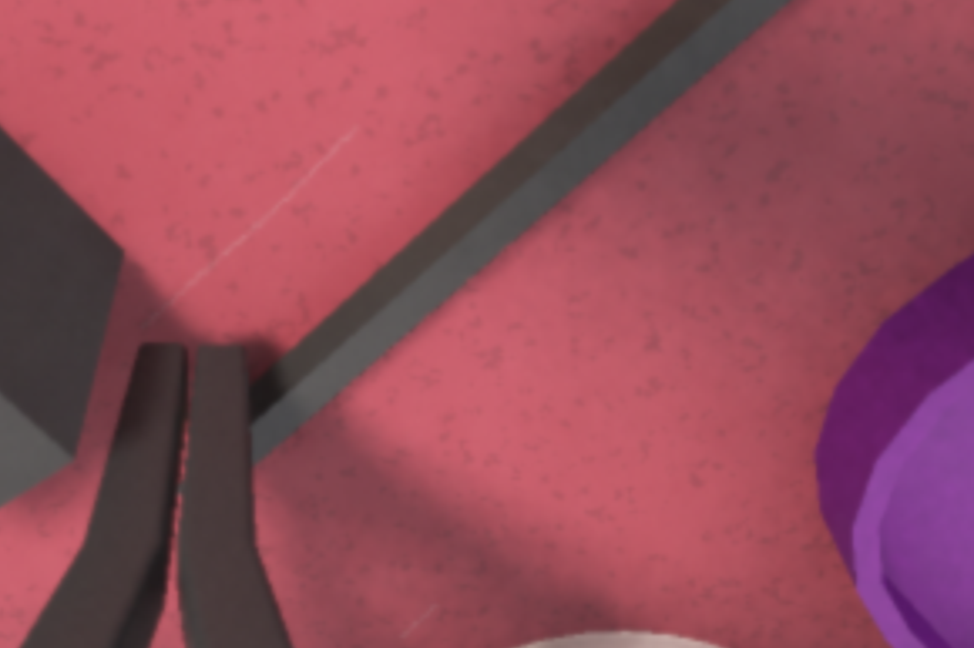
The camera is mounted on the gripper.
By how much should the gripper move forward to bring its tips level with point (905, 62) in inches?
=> 0.2 inches.
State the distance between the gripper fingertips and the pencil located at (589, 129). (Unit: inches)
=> 2.1 inches.
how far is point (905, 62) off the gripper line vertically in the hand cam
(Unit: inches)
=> Up by 1.4 inches.
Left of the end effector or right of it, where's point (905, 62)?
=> Right.
